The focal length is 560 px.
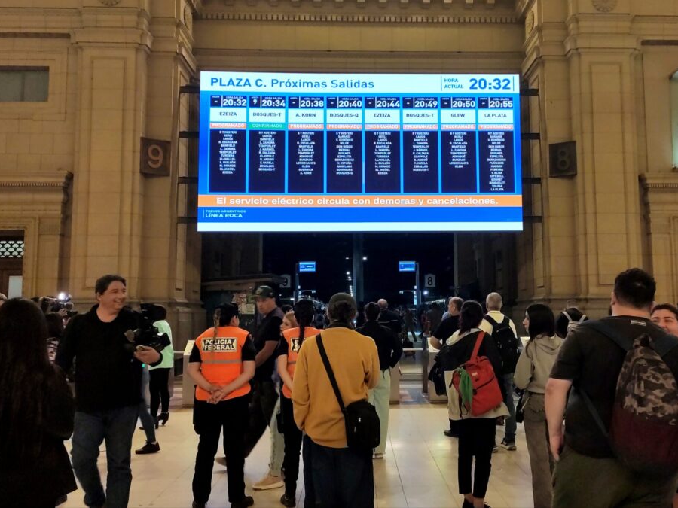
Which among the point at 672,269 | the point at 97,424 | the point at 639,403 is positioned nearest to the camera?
the point at 639,403

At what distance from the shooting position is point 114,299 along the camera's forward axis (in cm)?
375

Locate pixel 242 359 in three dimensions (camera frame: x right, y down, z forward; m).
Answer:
(-0.76, 0.84, 4.44)

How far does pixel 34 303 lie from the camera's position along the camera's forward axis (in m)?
2.36

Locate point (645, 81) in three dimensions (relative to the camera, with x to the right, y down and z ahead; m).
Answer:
(6.42, -3.61, 11.45)

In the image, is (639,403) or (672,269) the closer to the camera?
(639,403)

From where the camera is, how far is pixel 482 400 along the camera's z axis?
402 cm

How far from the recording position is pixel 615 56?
1114 centimetres

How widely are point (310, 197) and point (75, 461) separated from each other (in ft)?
26.5

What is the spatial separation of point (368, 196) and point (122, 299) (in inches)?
311

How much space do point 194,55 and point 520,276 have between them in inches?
356

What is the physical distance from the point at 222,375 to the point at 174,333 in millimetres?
7232

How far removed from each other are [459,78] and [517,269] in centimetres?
472

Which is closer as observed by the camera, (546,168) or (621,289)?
(621,289)

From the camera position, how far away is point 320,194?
11256mm

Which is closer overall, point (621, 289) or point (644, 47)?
point (621, 289)

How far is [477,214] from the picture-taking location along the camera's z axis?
36.8 feet

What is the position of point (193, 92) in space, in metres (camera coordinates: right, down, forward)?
(-3.07, -3.40, 11.79)

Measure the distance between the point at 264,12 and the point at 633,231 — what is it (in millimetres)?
9184

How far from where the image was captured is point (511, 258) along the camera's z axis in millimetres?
13488

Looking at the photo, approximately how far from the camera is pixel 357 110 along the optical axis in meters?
11.5

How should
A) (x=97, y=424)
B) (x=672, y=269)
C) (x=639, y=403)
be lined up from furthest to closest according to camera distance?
(x=672, y=269) → (x=97, y=424) → (x=639, y=403)

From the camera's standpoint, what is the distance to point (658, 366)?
2077 millimetres
